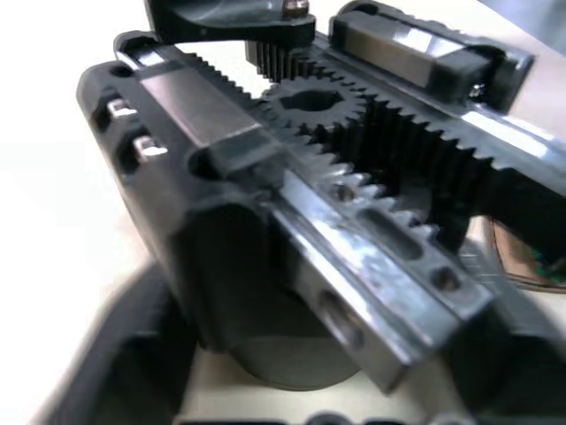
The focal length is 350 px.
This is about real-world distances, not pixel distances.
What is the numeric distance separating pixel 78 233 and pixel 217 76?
78 millimetres

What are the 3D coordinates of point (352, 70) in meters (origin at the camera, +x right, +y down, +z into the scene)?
(0.014, -0.028, 0.068)

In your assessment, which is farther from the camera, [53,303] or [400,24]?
[53,303]

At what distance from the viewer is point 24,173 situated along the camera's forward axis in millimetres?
130

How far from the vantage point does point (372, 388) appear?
80 millimetres

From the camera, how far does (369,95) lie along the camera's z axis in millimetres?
63

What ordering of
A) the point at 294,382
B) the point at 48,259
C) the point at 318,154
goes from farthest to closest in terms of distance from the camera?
the point at 48,259 → the point at 294,382 → the point at 318,154

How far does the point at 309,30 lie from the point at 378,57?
0.054 feet

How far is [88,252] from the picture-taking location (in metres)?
0.105

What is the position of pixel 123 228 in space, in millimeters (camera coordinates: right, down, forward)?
(-51, 6, 112)

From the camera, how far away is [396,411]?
77 millimetres

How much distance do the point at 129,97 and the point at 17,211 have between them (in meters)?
0.088

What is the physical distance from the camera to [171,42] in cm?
7.0

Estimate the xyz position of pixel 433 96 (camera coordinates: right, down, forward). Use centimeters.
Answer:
(2.7, -2.0, 6.2)

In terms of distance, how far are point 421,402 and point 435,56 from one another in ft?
0.239

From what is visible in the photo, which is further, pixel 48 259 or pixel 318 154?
pixel 48 259

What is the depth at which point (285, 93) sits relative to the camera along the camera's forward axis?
63mm

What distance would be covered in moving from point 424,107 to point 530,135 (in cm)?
1.7

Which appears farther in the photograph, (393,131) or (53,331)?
(53,331)

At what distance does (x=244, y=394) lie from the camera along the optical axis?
8.0 centimetres

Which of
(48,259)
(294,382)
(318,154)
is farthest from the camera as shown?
(48,259)

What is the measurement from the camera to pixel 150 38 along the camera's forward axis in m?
0.070

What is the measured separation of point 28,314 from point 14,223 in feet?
0.126
